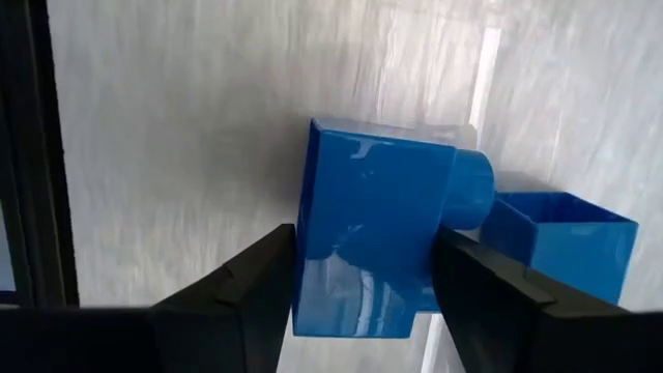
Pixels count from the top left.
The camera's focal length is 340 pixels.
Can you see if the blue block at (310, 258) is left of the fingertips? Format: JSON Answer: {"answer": true}
